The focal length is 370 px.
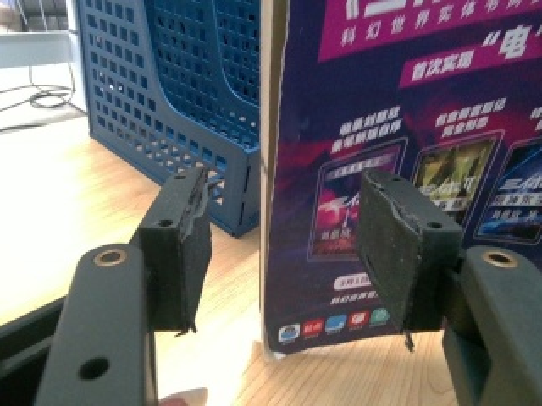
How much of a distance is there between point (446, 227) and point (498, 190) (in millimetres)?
140

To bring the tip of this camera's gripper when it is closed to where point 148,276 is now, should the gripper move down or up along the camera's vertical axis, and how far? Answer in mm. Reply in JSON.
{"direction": "down", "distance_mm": 20}

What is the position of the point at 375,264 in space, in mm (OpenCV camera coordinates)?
(28, 16, 98)

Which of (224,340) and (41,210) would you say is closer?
(224,340)

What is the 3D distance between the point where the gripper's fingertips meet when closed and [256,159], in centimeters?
19.4

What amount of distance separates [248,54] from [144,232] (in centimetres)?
43.7

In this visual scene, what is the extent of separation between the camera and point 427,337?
27.9 centimetres

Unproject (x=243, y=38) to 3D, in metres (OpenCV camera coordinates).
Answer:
(-0.036, -0.209, 0.463)

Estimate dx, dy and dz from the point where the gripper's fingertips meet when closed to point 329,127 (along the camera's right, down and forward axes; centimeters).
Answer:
(2.2, -2.6, 4.3)

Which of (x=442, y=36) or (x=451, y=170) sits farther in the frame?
(x=451, y=170)

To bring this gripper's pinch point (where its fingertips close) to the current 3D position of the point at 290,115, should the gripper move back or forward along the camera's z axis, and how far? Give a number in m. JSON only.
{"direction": "forward", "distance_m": 0.035}

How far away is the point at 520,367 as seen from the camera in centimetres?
4.9

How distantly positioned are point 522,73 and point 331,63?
8.7cm

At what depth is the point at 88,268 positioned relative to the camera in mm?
71

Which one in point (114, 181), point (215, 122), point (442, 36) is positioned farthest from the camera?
point (215, 122)

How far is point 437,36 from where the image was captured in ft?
0.463

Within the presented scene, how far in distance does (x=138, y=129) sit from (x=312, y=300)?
26.9 cm

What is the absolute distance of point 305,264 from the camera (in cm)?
19.2

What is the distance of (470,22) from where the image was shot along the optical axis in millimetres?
140

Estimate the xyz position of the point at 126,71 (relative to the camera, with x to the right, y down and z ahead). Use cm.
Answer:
(-14.3, -13.0, 35.8)

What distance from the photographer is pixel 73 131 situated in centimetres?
45.3

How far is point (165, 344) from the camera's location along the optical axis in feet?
0.780

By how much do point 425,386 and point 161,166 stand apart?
0.972 feet

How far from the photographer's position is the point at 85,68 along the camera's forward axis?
40.5cm

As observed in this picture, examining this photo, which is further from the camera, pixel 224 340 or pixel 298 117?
pixel 224 340

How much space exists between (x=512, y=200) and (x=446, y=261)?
148 mm

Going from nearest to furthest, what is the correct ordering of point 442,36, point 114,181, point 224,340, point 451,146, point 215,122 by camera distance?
point 442,36
point 451,146
point 224,340
point 114,181
point 215,122
